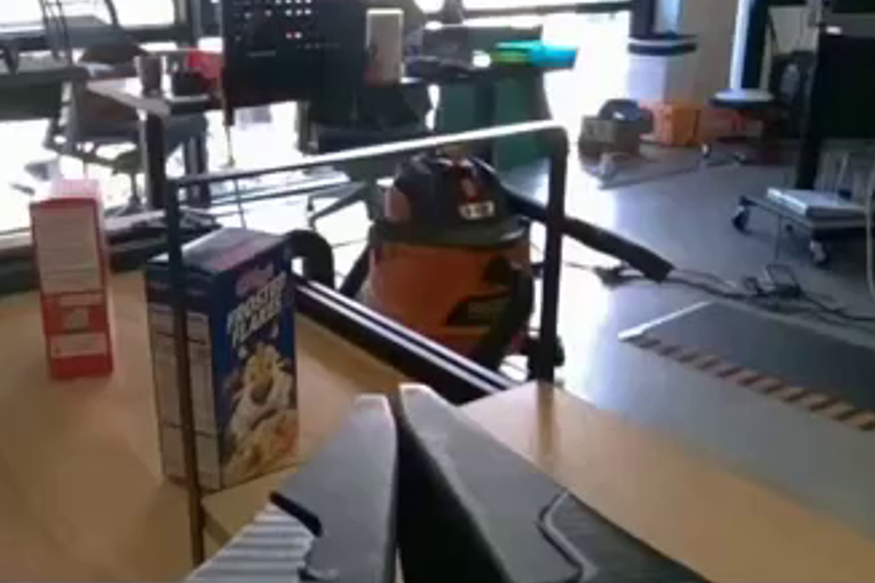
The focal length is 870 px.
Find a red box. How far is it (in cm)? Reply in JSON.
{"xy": [73, 266], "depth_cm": 56.0}
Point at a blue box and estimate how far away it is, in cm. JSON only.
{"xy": [239, 295], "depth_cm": 42.4}
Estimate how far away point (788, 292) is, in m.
3.047
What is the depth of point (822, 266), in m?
3.294
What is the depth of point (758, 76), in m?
4.860
